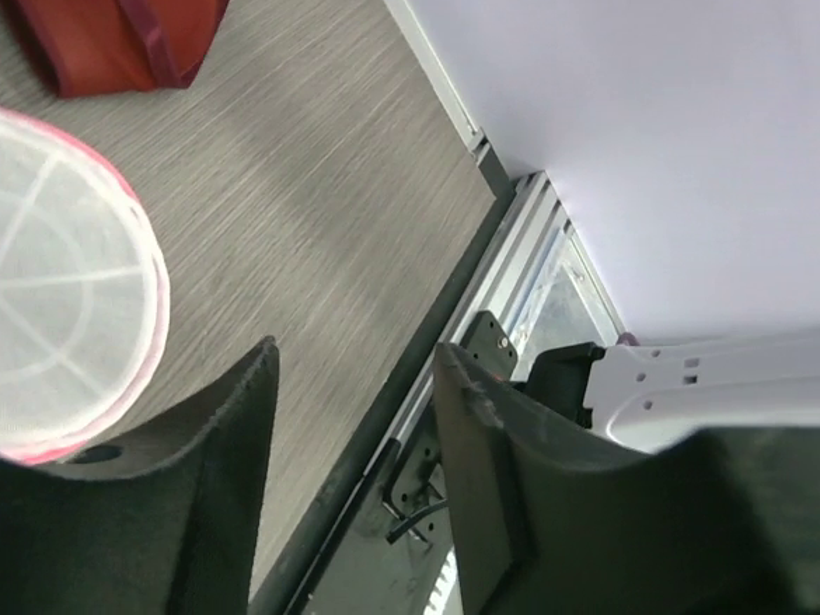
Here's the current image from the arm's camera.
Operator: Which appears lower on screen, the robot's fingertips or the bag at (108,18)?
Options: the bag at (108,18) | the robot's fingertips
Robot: the robot's fingertips
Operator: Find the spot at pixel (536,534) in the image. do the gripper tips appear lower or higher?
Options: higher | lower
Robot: higher
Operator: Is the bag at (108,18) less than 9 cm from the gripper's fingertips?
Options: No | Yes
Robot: No
